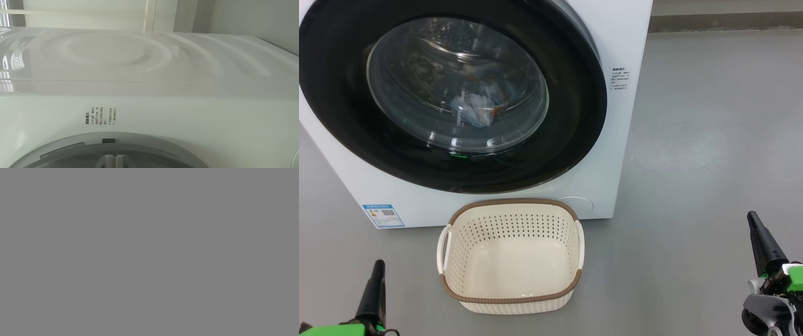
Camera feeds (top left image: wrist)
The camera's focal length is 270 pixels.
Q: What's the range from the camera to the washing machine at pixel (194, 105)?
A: Roughly 420 mm.
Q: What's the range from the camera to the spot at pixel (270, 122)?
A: Roughly 459 mm.
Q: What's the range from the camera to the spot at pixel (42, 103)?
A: Roughly 372 mm.
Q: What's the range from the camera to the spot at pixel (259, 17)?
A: Roughly 898 mm.
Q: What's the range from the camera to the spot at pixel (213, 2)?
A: Roughly 1199 mm.
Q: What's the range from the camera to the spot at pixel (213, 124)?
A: Roughly 439 mm.
